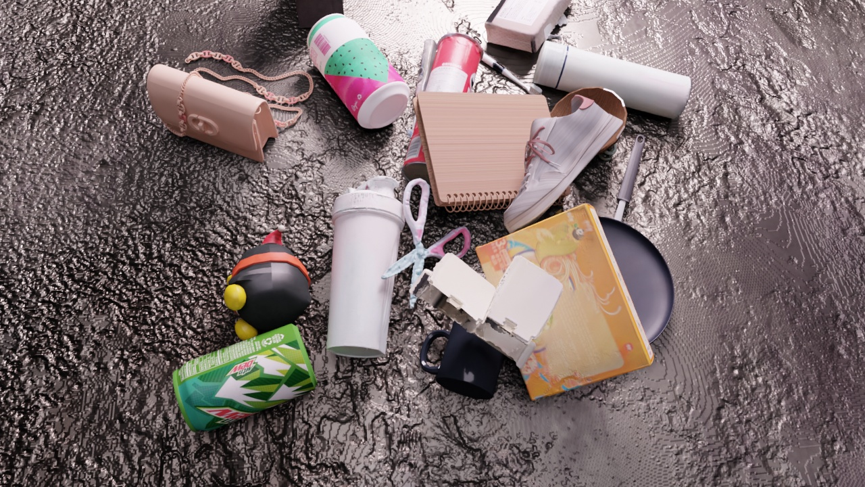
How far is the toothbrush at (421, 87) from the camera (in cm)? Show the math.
Opposite edges: (431, 39), (415, 129)
Actual span across the view ≈ 13.9 cm
Apparent span = √((431 − 415)² + (129 − 39)²) = 91 px
Focal length ≈ 620 px
Depth = focal length × actual span ÷ apparent span = 620 × 13.9 ÷ 91 = 94.7 cm
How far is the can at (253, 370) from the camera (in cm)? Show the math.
Opposite edges: (177, 403), (307, 354)
Actual span across the view ≈ 16.0 cm
Apparent span = √((307 − 177)² + (403 − 354)²) = 139 px
Depth = focal length × actual span ÷ apparent span = 620 × 16.0 ÷ 139 = 71.4 cm
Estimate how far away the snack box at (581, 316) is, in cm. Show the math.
Opposite edges: (530, 224), (594, 382)
Actual span across the view ≈ 20.5 cm
Apparent span = √((594 − 530)² + (382 − 224)²) = 170 px
Depth = focal length × actual span ÷ apparent span = 620 × 20.5 ÷ 170 = 74.8 cm
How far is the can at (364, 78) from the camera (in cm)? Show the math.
Opposite edges: (318, 20), (394, 121)
Actual span across the view ≈ 18.5 cm
Apparent span = √((394 − 318)² + (121 − 20)²) = 126 px
Depth = focal length × actual span ÷ apparent span = 620 × 18.5 ÷ 126 = 91.0 cm
